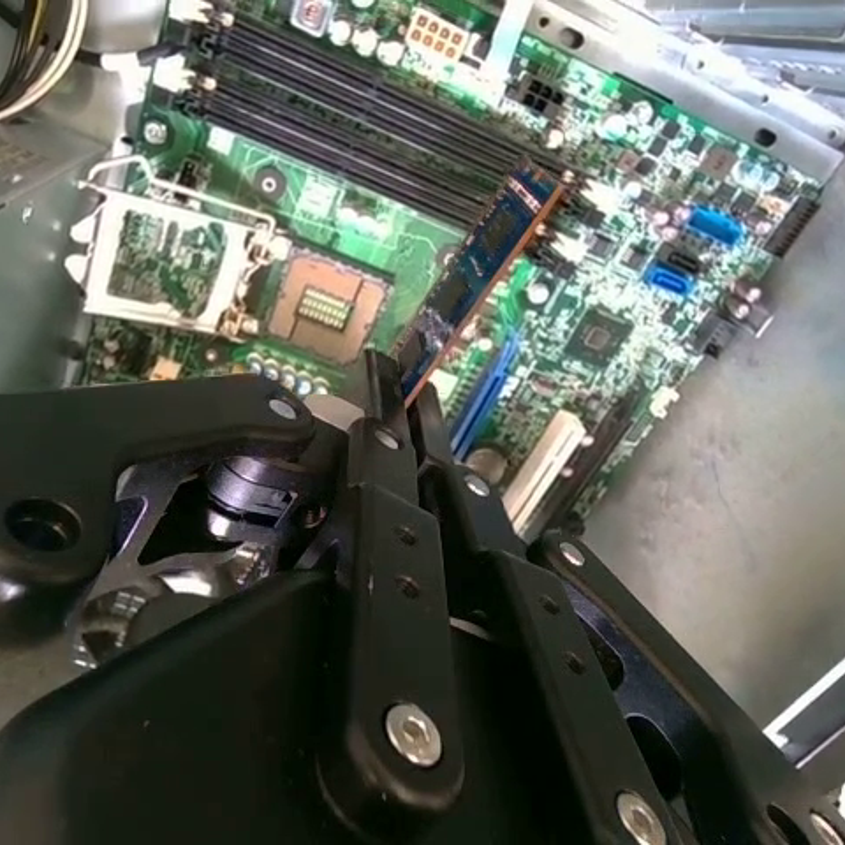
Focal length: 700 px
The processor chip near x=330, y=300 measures 1.6 inches across.
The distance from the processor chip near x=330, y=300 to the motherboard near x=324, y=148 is 2.3 inches.
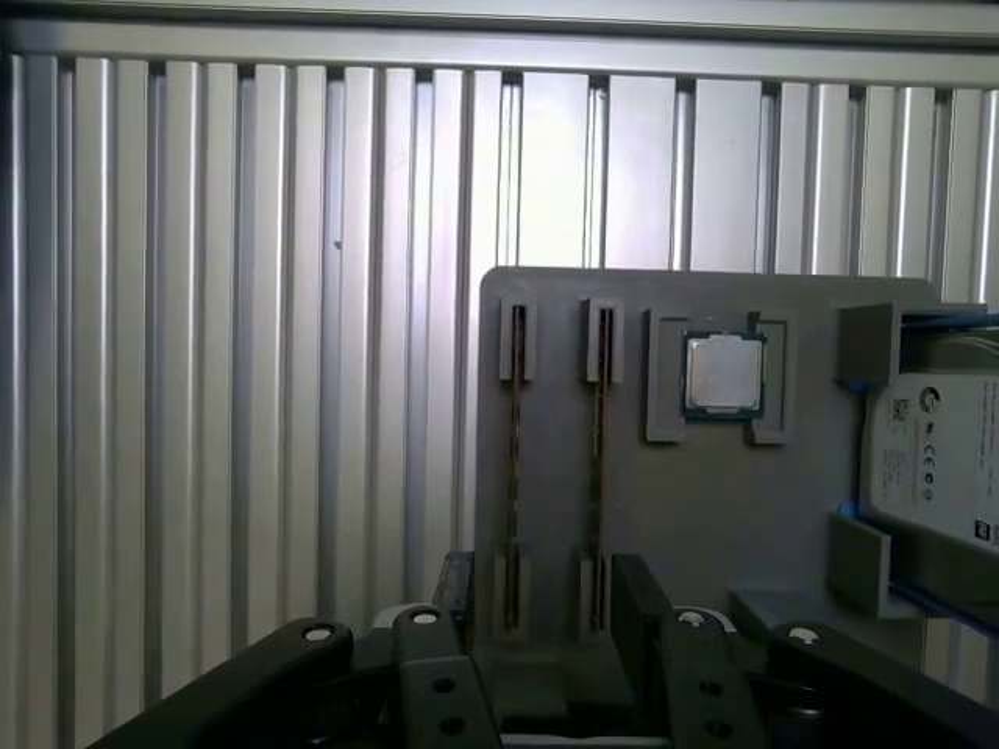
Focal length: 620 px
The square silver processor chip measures 1.3 inches across.
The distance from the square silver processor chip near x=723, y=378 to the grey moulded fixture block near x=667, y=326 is 1.3 inches.
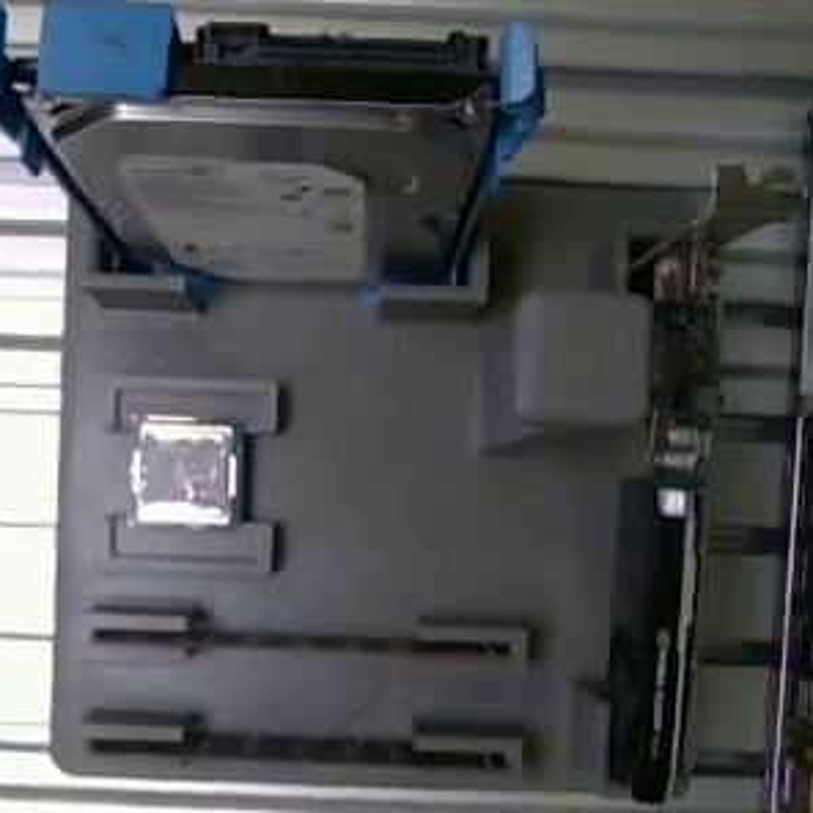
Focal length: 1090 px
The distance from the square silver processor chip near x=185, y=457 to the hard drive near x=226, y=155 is 5.2 inches.
